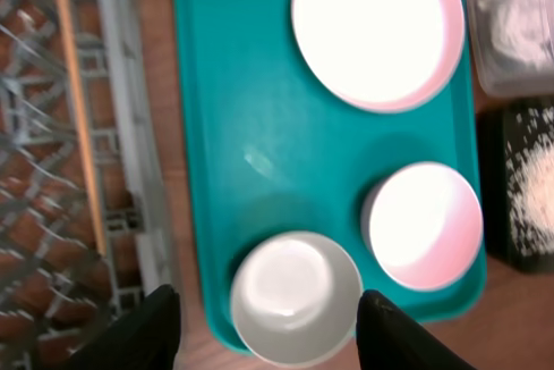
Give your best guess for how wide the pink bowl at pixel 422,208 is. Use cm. about 11.7 centimeters
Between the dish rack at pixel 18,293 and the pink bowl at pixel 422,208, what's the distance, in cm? about 39.0 centimeters
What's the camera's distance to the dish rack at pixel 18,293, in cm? about 31.5 centimeters
